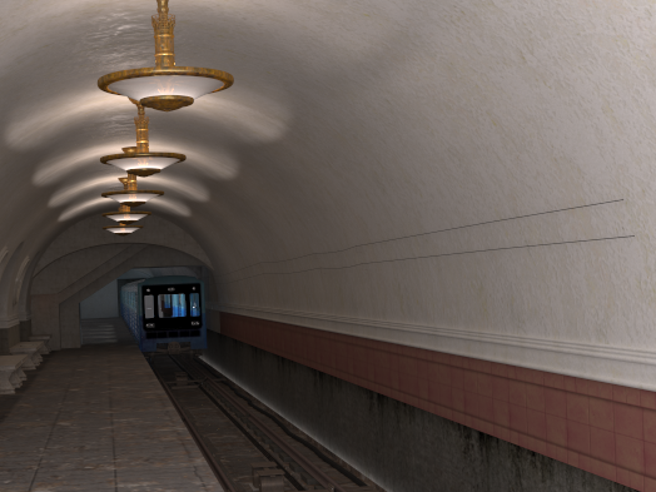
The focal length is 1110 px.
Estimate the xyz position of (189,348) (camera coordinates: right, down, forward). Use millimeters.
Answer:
(-4602, 3411, 36617)

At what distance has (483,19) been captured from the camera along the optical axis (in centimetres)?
703

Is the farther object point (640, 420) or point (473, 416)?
point (473, 416)

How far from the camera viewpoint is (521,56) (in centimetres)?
708

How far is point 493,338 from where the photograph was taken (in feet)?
32.3

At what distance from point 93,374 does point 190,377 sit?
11.7 metres

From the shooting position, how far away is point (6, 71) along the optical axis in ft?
31.2

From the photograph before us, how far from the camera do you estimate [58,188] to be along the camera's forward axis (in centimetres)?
2032

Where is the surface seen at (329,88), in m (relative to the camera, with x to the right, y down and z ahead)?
(0.01, -1.46, 10.38)

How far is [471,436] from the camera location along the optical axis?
10.9 meters

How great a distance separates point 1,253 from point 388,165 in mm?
11335

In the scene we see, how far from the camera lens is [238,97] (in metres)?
12.4

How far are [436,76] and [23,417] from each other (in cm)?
938

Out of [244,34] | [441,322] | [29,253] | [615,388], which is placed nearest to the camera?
[615,388]

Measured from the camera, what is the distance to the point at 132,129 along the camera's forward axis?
51.5 ft

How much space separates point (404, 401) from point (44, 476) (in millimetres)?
4389

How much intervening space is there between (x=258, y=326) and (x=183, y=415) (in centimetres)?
358

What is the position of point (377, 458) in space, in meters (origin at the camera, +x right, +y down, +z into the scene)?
(0.65, 2.82, 14.70)

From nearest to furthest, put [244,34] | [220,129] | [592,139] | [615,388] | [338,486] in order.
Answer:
[592,139]
[615,388]
[244,34]
[338,486]
[220,129]

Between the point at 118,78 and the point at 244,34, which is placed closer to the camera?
the point at 118,78

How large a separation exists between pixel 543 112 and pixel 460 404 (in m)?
4.27

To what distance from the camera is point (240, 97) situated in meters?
12.4
